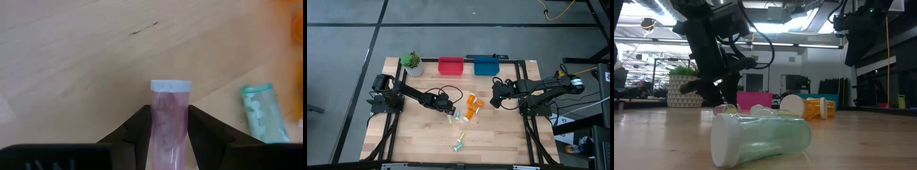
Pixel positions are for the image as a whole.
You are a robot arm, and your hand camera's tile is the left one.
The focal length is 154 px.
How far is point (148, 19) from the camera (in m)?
0.106
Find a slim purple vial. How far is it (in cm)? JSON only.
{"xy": [169, 130], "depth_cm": 9.9}
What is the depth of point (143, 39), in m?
0.106
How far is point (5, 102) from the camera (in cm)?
8.8
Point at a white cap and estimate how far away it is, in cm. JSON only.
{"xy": [171, 85], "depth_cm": 9.8}
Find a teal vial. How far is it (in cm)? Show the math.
Location: (260, 116)
Edges: (248, 119), (280, 109)
Apparent size = sqrt((280 - 248)^2 + (119 - 109)^2) = 34 px
Real size: about 3.0 cm
Distance from the camera = focal length * real size / apparent size = 154 * 3.0 / 34 = 13.6 cm
